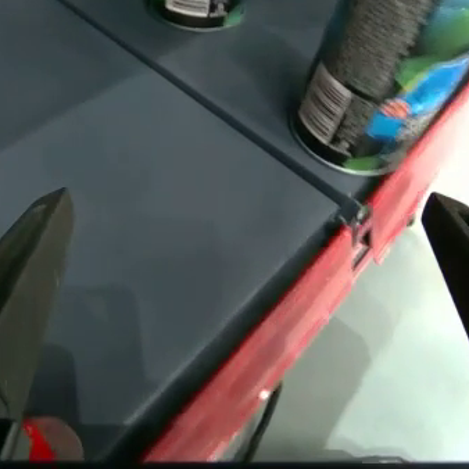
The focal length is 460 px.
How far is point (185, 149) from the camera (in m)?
0.24
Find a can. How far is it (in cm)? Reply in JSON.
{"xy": [416, 18], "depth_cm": 17.4}
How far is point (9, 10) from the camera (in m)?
0.28
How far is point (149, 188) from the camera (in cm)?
22.3
